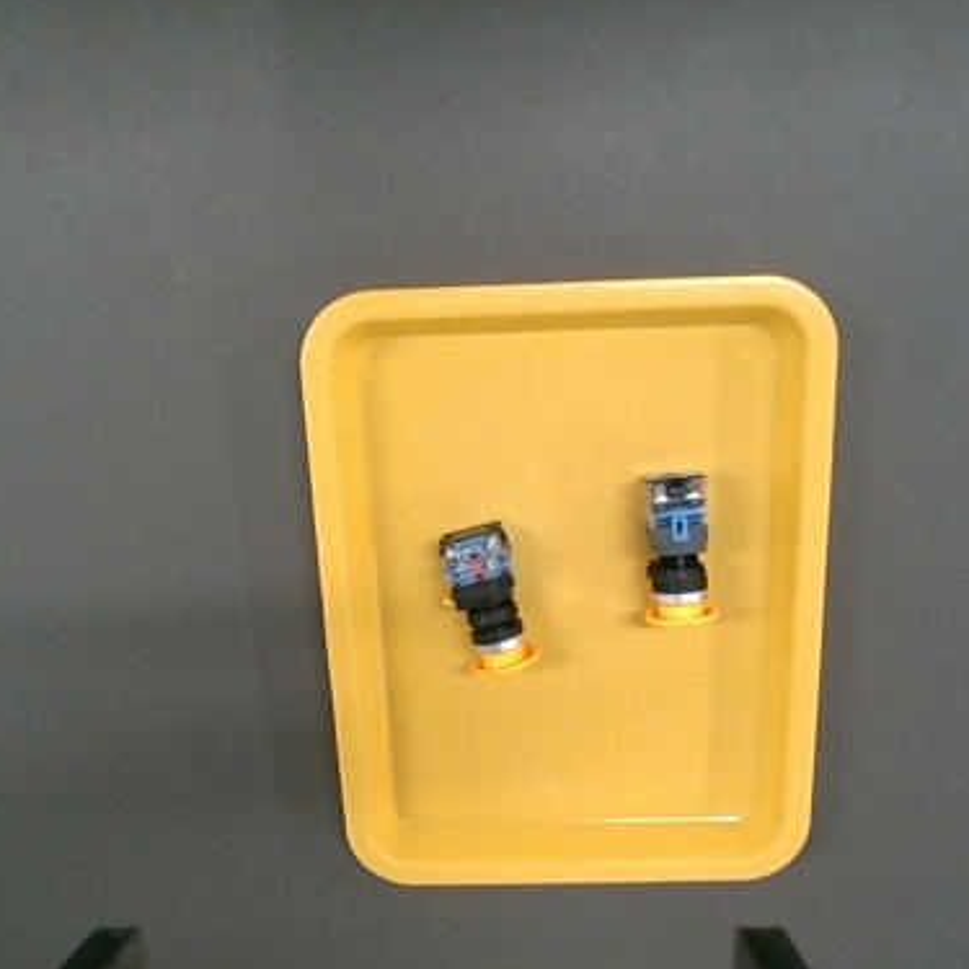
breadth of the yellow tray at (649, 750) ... 263 millimetres
